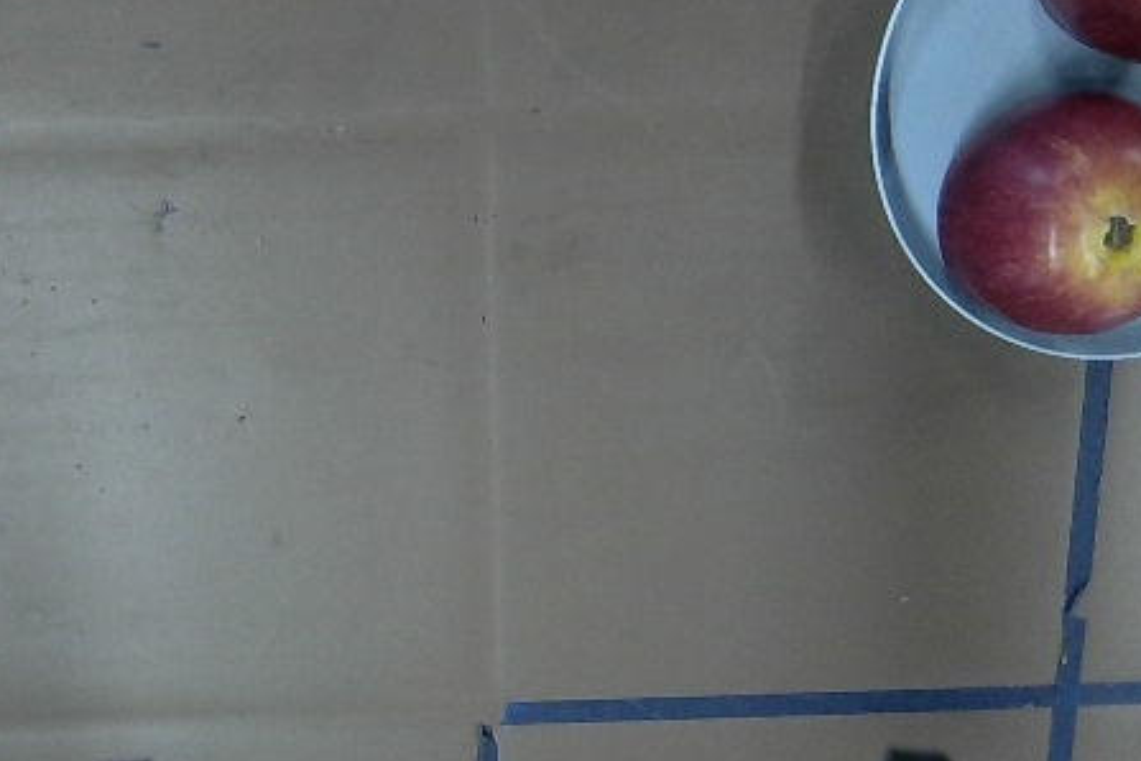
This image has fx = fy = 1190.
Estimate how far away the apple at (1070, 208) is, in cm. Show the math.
Physical span ≈ 7.5 cm
Edges: (1031, 108), (1117, 324)
Span in the image = √((1117 − 1031)² + (324 − 108)²) = 232 px
Distance = focal length × physical span ÷ span in the image = 1190 × 7.5 ÷ 232 = 38.5 cm
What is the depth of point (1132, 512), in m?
0.462
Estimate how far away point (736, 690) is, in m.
0.478
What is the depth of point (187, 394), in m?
0.451
